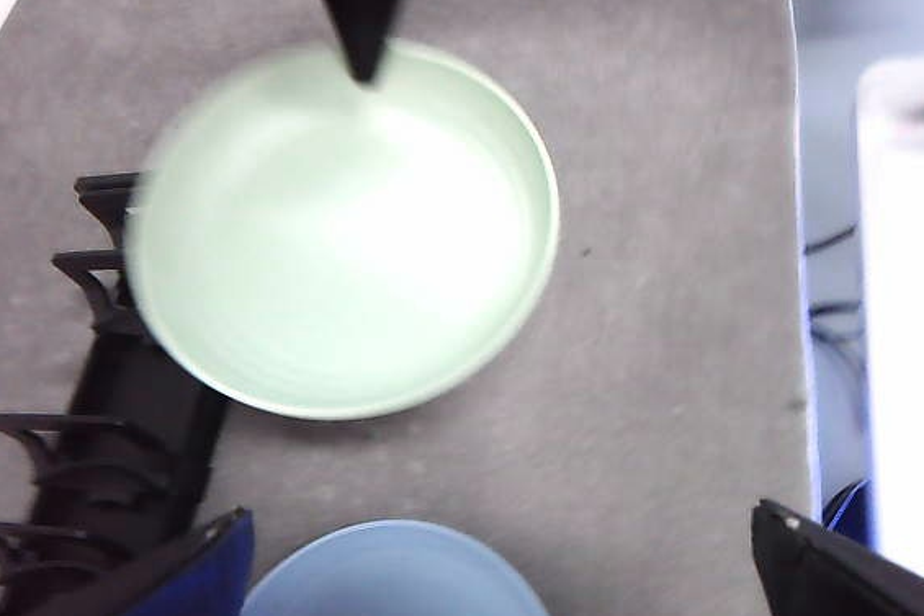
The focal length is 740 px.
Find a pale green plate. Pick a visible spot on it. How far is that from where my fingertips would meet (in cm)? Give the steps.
Where the fingertips would meet: at (504, 528), depth ≈ 13.3 cm
Pale green plate: at (340, 245), depth ≈ 38.0 cm
Ahead = object depth - fingertip depth = 38.0 - 13.3 = 24.7 cm
Right of the fingertips ≈ -8.4 cm
Down from the fingertips ≈ -9.5 cm
Distance = √(ahead² + right² + down²) = √(24.7² + (-8.4)² + (-9.5)²) = 27.8 cm
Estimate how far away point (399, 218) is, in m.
0.387
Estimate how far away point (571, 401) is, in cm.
43.4
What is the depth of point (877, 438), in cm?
38.4
